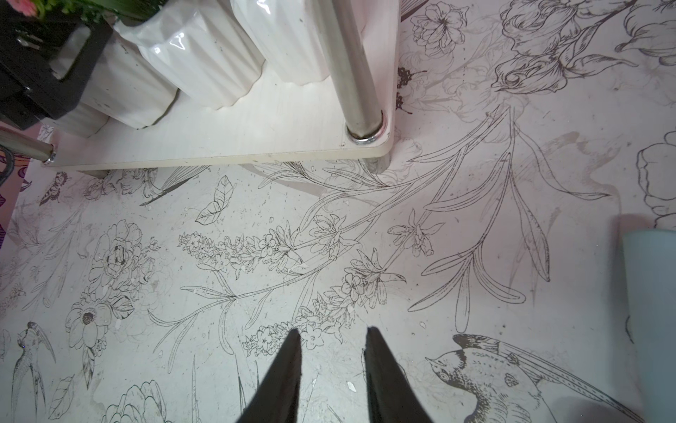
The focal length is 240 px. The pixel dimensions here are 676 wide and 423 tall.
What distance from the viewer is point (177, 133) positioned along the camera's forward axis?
252mm

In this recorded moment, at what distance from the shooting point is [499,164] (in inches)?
7.77

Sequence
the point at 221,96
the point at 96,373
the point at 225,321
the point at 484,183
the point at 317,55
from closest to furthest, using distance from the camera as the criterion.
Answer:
1. the point at 317,55
2. the point at 484,183
3. the point at 221,96
4. the point at 225,321
5. the point at 96,373

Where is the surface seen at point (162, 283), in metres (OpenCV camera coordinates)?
(-0.210, 0.088, 0.296)

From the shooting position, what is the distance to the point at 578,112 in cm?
18.7

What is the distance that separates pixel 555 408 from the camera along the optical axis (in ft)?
0.501

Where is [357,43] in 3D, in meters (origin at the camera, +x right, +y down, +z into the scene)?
(0.012, -0.072, 0.113)

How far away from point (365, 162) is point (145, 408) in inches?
13.56

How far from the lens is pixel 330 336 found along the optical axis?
0.211 m

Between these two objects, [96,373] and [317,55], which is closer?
[317,55]

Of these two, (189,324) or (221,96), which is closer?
(221,96)

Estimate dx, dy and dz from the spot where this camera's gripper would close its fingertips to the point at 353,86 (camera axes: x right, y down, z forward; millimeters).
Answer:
(12, -113, 36)

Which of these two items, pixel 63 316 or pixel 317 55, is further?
pixel 63 316

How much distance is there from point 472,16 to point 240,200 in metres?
0.306

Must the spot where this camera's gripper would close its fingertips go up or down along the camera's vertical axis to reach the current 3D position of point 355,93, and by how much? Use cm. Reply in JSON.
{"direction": "up", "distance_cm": 11.1}

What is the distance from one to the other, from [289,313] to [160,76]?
10.20 inches

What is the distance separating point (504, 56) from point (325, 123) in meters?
0.178

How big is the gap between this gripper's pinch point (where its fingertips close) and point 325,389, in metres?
0.143

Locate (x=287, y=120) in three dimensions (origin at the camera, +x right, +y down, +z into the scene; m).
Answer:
(-0.038, -0.069, 0.203)

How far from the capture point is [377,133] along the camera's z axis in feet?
0.549

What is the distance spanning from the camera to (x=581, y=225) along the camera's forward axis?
0.557ft

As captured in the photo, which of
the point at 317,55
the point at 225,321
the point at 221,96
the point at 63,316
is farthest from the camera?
the point at 63,316

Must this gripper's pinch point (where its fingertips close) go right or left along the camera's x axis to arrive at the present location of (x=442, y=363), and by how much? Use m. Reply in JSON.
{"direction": "right", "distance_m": 0.083}

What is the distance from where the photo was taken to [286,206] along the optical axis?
0.853ft

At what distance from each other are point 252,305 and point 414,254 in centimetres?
16.8

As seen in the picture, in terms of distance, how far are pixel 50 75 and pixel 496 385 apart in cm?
38.6

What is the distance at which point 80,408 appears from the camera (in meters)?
0.295
